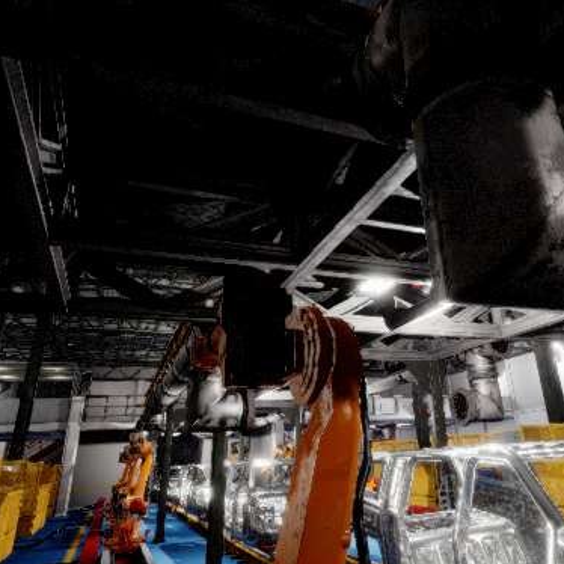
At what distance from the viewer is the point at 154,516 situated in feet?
72.2

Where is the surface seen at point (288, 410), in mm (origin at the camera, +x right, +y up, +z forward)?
(382, -4109, 16218)

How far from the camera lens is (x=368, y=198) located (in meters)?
3.11

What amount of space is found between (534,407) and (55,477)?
97.1ft

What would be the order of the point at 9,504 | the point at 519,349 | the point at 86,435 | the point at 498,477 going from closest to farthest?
the point at 9,504 → the point at 498,477 → the point at 86,435 → the point at 519,349

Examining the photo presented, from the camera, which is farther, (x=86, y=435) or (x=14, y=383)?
(x=14, y=383)

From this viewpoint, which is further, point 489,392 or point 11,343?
point 11,343

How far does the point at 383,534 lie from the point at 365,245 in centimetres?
280

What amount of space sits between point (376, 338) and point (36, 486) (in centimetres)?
1646

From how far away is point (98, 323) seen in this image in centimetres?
2852

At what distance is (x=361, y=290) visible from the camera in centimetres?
641

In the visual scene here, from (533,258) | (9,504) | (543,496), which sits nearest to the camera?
(533,258)

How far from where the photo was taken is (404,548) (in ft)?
14.7

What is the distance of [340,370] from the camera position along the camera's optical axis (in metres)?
1.96

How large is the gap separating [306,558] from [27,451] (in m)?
40.4

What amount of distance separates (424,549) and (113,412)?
122ft

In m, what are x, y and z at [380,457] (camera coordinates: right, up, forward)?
(1.11, -1.87, 5.27)

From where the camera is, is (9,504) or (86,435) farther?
(86,435)

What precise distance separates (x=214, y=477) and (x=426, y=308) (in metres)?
3.91

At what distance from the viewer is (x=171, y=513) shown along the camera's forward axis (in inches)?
898

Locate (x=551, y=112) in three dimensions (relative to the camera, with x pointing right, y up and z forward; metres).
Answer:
(0.84, 0.52, 1.34)

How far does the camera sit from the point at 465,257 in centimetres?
126

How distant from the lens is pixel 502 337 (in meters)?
7.22
